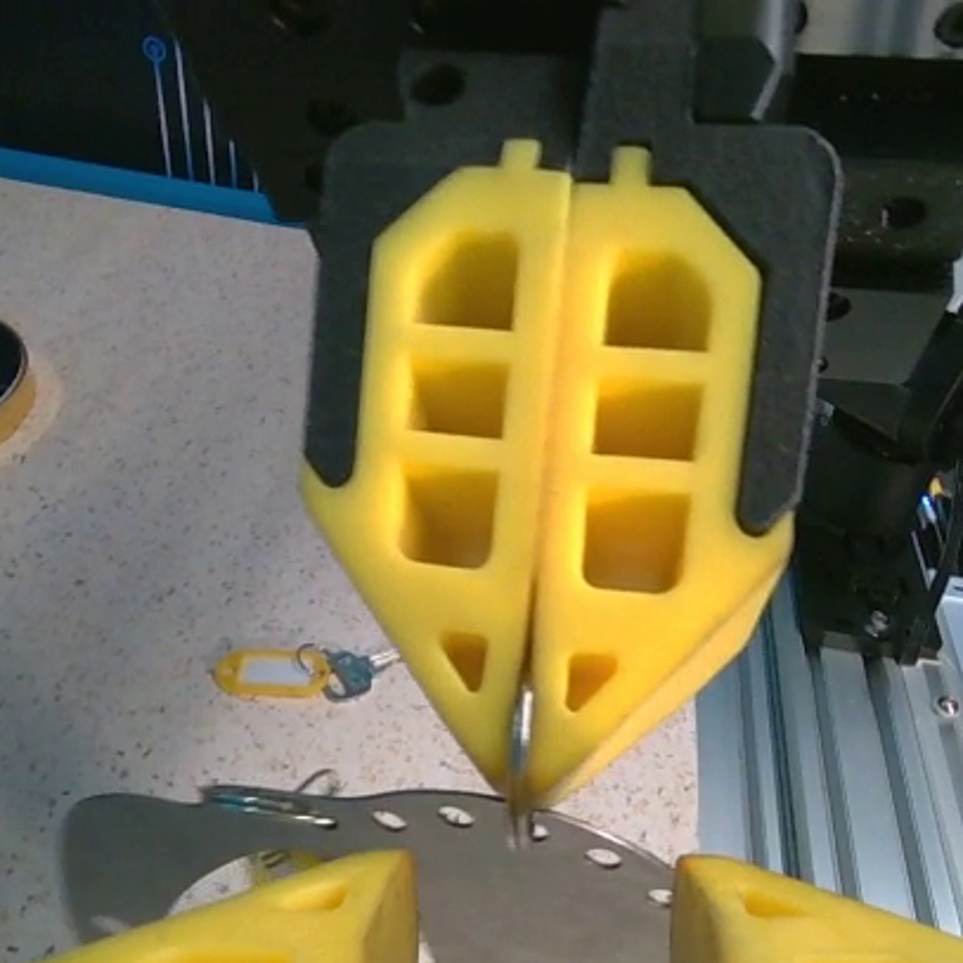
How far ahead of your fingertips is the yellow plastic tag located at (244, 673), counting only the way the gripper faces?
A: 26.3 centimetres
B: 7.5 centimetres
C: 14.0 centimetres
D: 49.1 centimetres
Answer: A
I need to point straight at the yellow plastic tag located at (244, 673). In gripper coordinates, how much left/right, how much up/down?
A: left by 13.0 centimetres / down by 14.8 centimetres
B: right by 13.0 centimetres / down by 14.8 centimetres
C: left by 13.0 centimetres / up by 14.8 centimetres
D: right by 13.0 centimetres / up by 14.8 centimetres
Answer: A
